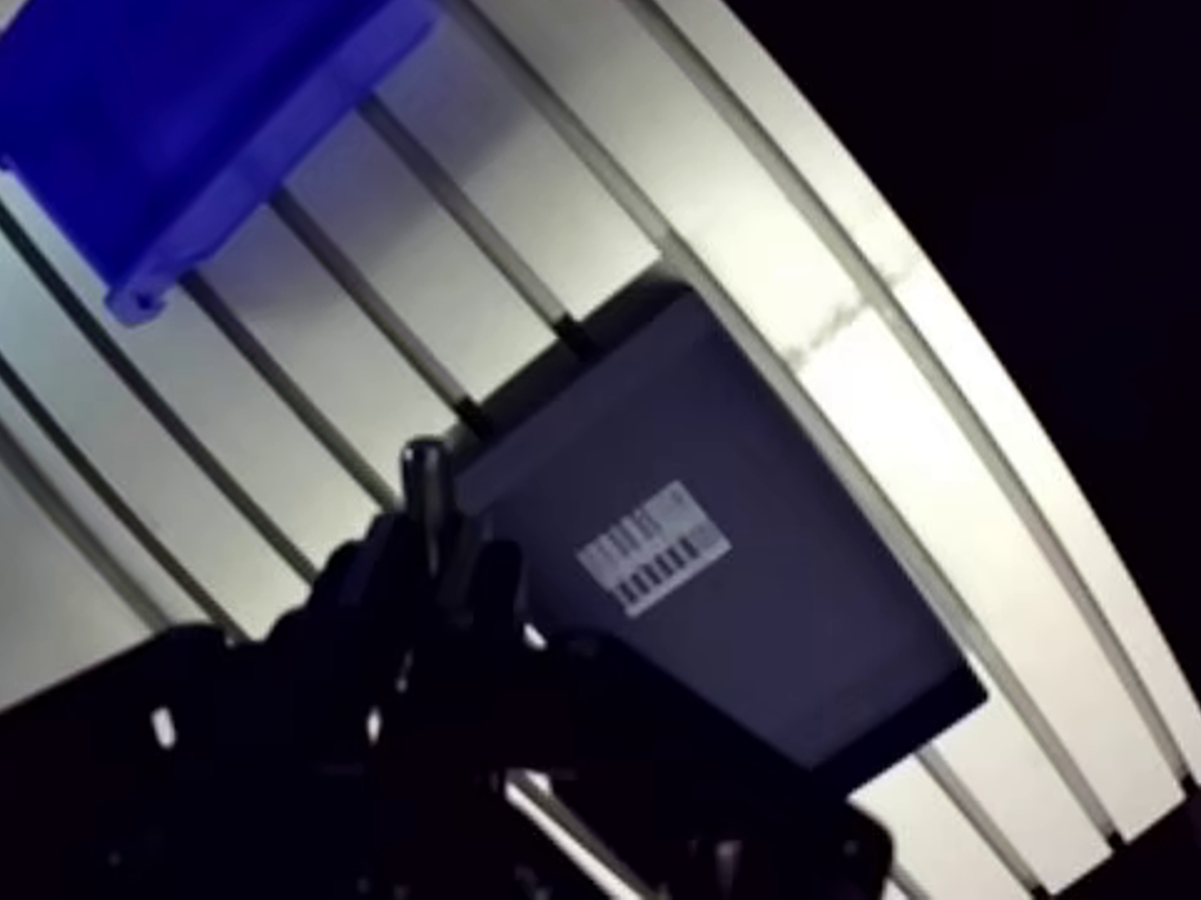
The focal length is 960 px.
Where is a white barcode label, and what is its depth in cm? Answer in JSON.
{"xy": [649, 549], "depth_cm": 37.4}
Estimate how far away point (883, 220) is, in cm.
34.2
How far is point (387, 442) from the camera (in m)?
0.370
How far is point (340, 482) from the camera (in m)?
0.375
